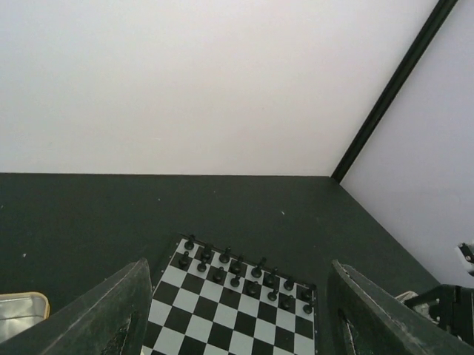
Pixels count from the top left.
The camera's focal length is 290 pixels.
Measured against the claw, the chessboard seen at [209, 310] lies left.
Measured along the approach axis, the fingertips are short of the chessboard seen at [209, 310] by 9.0in.
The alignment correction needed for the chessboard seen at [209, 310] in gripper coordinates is 1.8in to the left and 11.3in down.
